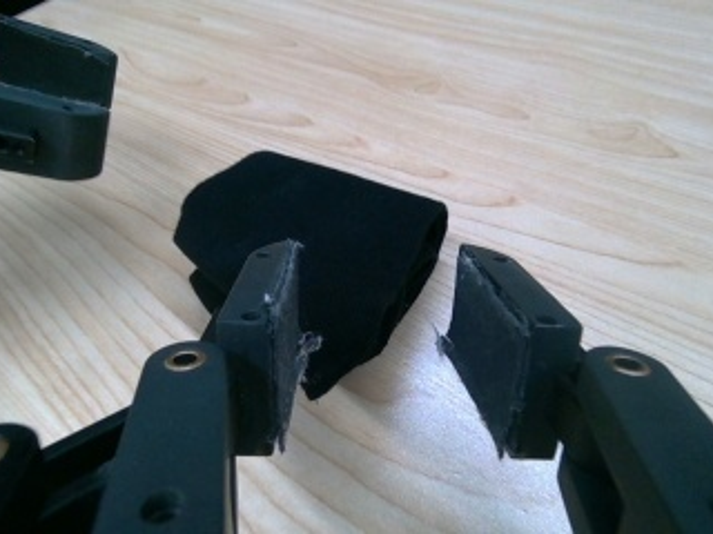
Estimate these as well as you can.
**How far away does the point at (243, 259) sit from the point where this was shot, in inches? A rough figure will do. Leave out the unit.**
6

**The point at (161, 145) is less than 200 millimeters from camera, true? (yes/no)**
no

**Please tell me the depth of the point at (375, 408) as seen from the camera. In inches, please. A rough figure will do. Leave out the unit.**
6

